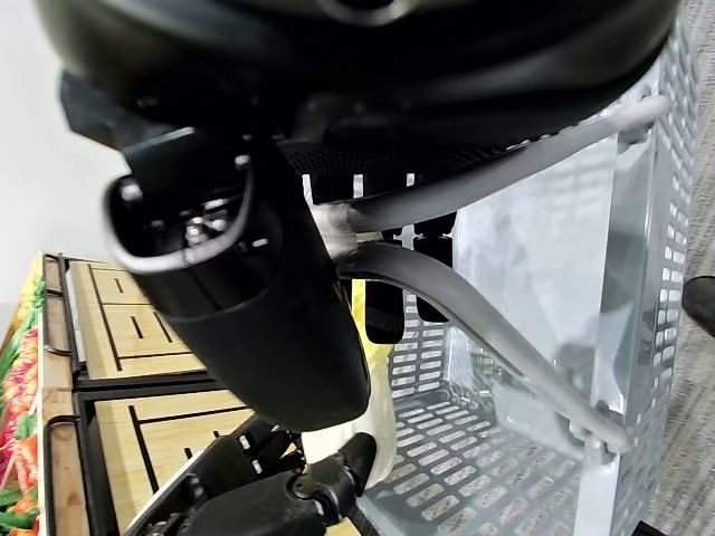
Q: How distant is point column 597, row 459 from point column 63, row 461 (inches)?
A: Just about 37.8 inches.
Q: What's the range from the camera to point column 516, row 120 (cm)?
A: It's 6.1 centimeters away.
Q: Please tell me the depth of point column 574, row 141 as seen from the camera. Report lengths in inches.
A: Maybe 4.3 inches.
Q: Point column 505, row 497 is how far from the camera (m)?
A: That's 0.254 meters.
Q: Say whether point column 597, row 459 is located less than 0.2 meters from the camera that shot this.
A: yep
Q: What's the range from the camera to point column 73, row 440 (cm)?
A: Close to 75.6 centimeters.
